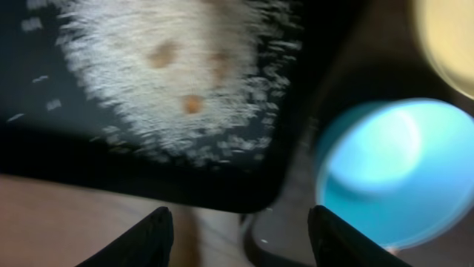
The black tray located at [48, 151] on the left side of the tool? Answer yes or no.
Yes.
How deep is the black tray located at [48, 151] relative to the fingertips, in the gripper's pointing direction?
Roughly 8.8 centimetres.
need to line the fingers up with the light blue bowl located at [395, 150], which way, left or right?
Right.
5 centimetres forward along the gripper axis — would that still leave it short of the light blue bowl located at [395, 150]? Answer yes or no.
Yes.
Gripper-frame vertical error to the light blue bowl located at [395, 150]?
3.5 centimetres down.
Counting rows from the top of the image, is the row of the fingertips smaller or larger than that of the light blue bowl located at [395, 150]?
Larger.
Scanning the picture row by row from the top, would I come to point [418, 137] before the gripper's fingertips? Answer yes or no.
Yes.
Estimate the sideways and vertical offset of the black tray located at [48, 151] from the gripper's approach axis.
14.7 centimetres left, 2.1 centimetres down.
